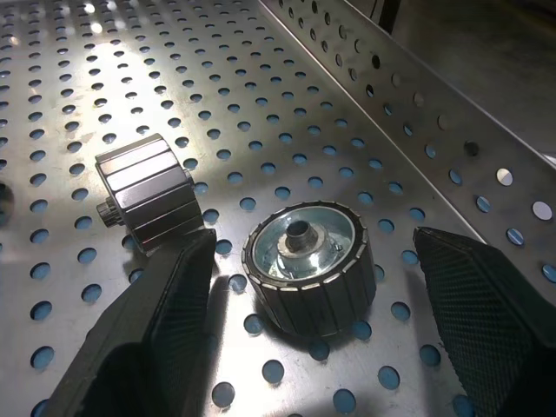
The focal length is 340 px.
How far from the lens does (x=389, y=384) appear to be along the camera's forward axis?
0.314 feet

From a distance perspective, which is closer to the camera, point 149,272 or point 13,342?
point 149,272

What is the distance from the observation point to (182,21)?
22.3 centimetres

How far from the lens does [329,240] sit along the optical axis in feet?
0.32

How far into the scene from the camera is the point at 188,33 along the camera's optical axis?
0.21 metres

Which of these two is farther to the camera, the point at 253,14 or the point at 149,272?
the point at 253,14

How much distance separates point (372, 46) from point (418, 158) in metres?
0.06

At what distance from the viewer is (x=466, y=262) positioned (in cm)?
7.7

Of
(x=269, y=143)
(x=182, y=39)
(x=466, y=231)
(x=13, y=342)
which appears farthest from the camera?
(x=182, y=39)

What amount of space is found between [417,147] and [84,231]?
13.6 cm

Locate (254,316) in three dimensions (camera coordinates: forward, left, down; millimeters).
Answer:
(107, 8, 33)

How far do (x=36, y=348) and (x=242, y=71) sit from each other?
0.16 metres

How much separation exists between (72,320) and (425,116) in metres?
0.15

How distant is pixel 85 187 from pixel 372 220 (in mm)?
115

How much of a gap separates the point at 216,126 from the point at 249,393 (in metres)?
0.11

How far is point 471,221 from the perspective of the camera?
12.8 centimetres

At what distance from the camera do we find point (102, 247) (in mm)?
120

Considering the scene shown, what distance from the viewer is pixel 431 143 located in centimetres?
13.8

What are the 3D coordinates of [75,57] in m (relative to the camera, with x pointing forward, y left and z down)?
(0.193, 0.118, -0.088)

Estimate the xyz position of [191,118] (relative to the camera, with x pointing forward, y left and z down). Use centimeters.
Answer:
(16.3, 4.2, -4.4)

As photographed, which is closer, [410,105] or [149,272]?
[149,272]

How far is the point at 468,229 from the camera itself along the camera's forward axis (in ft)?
0.42

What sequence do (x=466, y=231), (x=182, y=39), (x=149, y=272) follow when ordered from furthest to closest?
(x=182, y=39), (x=466, y=231), (x=149, y=272)
